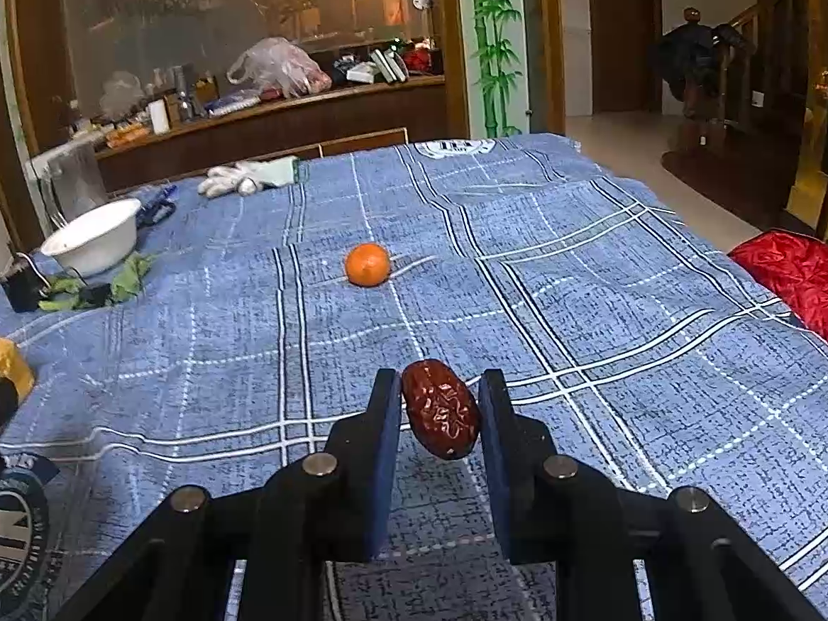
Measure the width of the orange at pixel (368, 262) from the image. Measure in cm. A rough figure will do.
About 4 cm.
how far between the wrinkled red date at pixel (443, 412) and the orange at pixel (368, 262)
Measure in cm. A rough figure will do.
About 23 cm.
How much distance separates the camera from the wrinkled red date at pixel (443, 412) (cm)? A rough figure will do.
About 11 cm.
